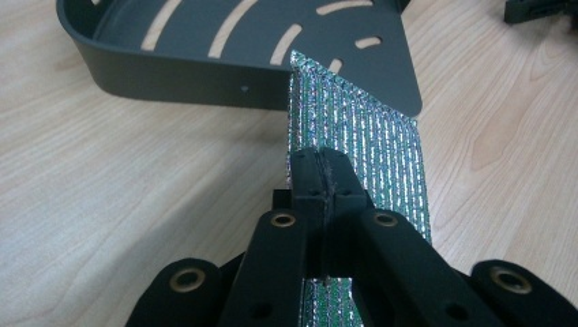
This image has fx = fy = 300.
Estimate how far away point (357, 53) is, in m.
0.222
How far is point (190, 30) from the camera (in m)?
0.195
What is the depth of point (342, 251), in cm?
8.4
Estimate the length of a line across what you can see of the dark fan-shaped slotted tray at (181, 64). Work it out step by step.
Actual span ~ 21.8 cm
Edges: (83, 57), (409, 57)
Apparent span = 409 - 83 = 326 px
